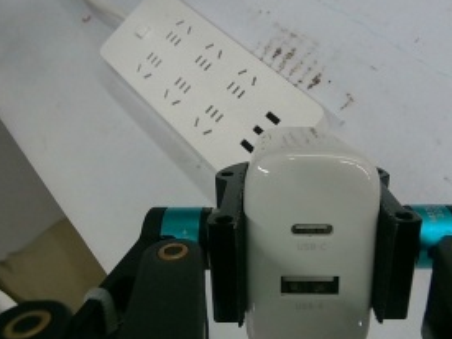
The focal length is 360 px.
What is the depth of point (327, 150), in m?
0.079
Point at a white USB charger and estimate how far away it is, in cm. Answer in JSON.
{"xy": [309, 254], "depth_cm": 8.3}
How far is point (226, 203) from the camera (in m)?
0.084
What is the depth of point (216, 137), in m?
0.274
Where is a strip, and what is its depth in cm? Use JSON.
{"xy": [201, 81], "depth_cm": 29.2}
